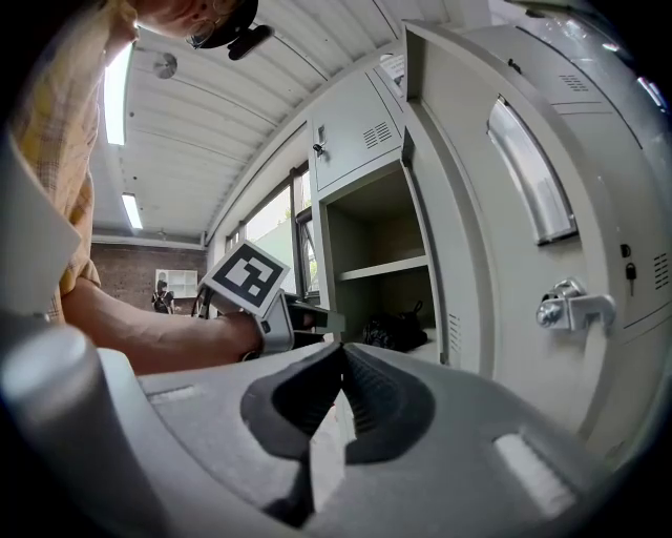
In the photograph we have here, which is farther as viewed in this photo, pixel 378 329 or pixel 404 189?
pixel 404 189

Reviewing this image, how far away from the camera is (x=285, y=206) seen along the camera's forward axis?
6.458ft

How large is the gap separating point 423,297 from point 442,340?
42.4 centimetres

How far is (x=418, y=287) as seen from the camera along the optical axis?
0.633 meters

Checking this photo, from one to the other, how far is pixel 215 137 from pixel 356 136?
2146 millimetres

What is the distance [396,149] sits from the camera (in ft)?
0.973

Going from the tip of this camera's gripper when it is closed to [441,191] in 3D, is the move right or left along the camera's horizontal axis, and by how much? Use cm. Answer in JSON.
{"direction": "right", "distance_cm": 13.6}

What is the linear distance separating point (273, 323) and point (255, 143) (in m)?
2.403

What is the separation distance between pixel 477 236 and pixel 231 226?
3.810 m

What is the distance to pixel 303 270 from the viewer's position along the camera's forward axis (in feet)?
5.101

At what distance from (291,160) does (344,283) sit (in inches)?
72.41

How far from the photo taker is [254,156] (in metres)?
1.707

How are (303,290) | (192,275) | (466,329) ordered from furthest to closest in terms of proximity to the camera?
(192,275), (303,290), (466,329)

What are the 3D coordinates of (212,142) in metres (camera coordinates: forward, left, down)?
(1.353, 1.552, -1.529)

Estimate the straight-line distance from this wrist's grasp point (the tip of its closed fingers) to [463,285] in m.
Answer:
0.159

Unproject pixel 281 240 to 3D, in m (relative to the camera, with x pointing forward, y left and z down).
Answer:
(1.921, 0.706, -0.324)

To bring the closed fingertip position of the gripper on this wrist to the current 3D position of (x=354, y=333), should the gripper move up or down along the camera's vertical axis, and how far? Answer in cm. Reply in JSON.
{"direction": "down", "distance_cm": 15.2}

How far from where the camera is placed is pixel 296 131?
1.340 meters

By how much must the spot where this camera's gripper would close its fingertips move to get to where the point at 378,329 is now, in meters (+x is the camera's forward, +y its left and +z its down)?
(0.222, -0.096, 0.087)

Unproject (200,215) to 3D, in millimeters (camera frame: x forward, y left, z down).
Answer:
(2770, 3050, -1102)

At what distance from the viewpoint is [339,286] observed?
0.440m

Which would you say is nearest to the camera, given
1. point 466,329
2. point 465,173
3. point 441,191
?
point 465,173

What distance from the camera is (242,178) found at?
1.898 m

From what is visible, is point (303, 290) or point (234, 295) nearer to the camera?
point (234, 295)

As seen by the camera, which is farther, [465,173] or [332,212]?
[332,212]

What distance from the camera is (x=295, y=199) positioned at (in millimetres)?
1674

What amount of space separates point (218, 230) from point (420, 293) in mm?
3920
